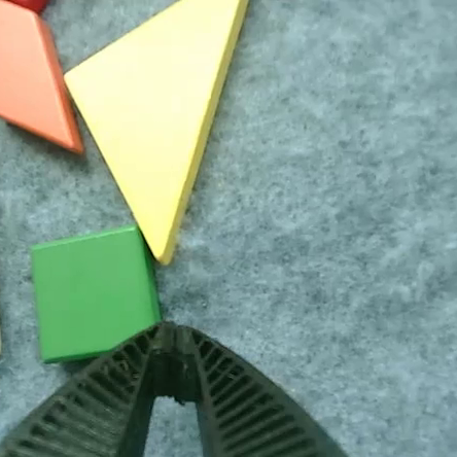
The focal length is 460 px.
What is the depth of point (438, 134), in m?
0.13
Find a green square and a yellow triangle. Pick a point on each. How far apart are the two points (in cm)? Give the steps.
Green square: at (95, 285), depth ≈ 13.3 cm
Yellow triangle: at (145, 93), depth ≈ 14.4 cm
Offset in the image plane ≈ 6.0 cm
Depth offset = 14.4 − 13.3 = 1.1 cm
Distance = √(offset in the image plane² + depth offset²) = √(6.0² + 1.1²) = 6.1 cm
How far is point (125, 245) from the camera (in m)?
0.13
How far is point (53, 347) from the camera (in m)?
0.13
